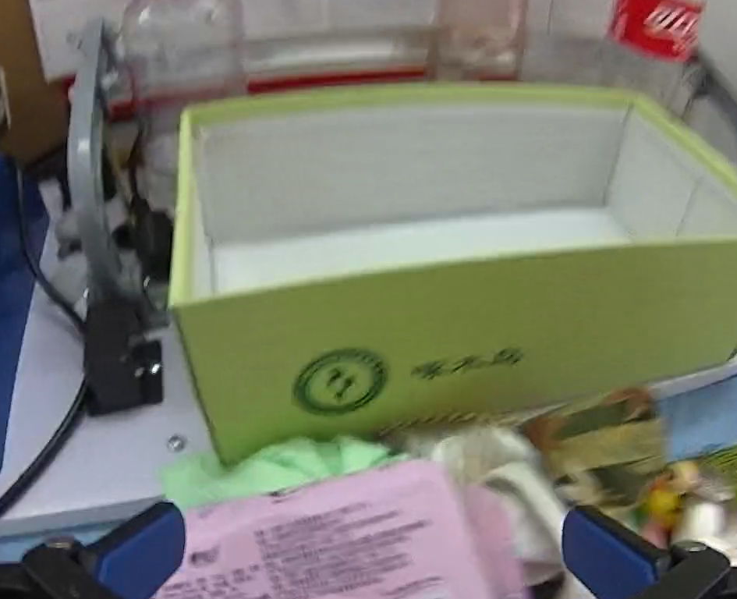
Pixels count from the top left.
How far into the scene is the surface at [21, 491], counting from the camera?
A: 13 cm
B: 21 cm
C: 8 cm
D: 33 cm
B
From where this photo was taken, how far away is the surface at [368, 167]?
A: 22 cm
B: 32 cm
B
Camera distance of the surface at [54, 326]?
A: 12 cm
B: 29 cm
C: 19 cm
B
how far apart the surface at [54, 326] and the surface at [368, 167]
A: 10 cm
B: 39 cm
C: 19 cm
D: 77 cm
C
